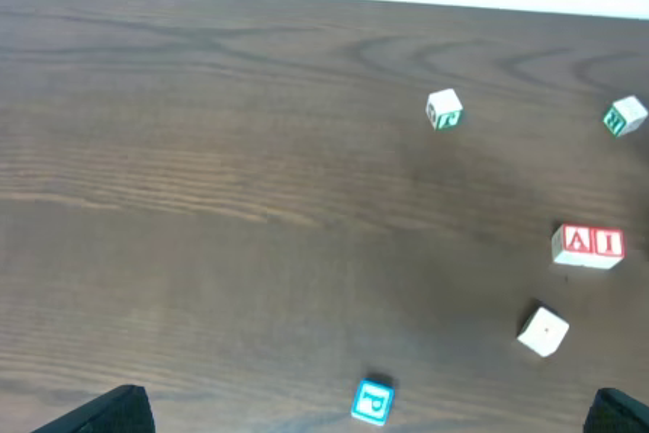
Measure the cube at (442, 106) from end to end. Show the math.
True size ≈ 4.3 cm
Edges: (436, 93), (452, 127)
Size in the image = √((452 − 436)² + (127 − 93)²) = 38 px
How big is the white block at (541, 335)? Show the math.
True size ≈ 3.7 cm
Edges: (532, 350), (554, 316)
Size in the image = √((554 − 532)² + (350 − 316)²) = 40 px
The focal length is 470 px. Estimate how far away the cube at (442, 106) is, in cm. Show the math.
Depth = focal length × true size ÷ size in the image = 470 × 4.3 ÷ 38 = 53.2 cm
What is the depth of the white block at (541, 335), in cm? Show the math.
Depth = focal length × true size ÷ size in the image = 470 × 3.7 ÷ 40 = 43.5 cm
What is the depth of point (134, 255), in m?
0.489
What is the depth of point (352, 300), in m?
0.470
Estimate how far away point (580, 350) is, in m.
0.450
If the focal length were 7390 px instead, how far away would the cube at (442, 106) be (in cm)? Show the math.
Depth = focal length × true size ÷ size in the image = 7390 × 4.3 ÷ 38 = 836.2 cm
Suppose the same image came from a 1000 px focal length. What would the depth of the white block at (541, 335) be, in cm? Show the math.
Depth = focal length × true size ÷ size in the image = 1000 × 3.7 ÷ 40 = 92.5 cm
